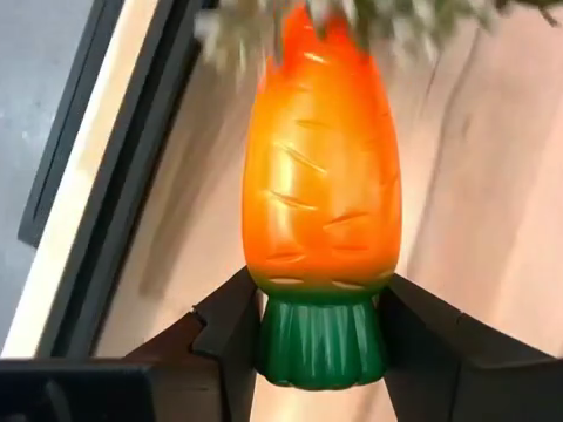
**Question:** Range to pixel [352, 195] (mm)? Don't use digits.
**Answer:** seventy-eight millimetres

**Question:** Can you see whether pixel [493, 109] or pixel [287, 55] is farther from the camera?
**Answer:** pixel [493, 109]

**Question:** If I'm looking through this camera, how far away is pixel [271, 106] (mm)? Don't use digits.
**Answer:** eighty-three millimetres

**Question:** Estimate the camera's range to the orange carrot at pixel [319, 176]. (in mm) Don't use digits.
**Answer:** seventy-eight millimetres

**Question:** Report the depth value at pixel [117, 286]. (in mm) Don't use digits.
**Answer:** one hundred eighty-nine millimetres

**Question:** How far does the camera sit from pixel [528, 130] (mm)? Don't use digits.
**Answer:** two hundred millimetres

